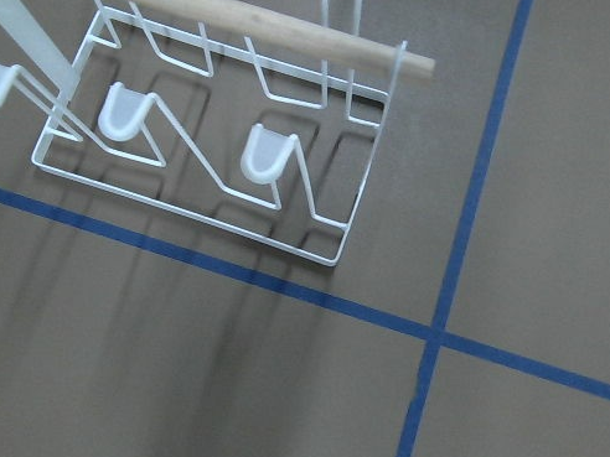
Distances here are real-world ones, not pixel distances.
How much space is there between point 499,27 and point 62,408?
1.367ft

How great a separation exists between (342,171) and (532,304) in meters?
0.160

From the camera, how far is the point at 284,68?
0.425 m

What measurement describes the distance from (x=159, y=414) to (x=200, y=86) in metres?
0.236

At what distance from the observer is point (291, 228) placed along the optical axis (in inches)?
15.90

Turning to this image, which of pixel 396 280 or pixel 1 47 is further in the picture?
pixel 1 47

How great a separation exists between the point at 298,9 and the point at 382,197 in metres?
0.162

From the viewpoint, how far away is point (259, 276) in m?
0.397

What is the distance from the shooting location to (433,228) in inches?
15.99

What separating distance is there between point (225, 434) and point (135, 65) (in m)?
0.274

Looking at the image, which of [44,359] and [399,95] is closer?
[44,359]

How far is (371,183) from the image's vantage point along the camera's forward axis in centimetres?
41.2

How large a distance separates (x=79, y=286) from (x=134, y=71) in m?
0.164

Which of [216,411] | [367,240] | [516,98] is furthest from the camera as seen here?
[516,98]

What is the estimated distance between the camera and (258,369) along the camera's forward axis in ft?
1.255

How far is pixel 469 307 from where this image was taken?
0.394m

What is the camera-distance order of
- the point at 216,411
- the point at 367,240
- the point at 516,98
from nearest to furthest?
the point at 216,411 → the point at 367,240 → the point at 516,98

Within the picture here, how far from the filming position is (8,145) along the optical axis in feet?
1.364

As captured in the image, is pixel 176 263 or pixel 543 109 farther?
pixel 543 109

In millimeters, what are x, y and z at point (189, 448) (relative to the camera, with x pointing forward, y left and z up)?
(370, 76, -144)

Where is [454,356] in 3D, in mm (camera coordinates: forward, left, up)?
(387, -100, -86)

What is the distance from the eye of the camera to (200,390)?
0.379 meters

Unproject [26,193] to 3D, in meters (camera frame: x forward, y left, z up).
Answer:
(0.408, 0.200, 0.025)
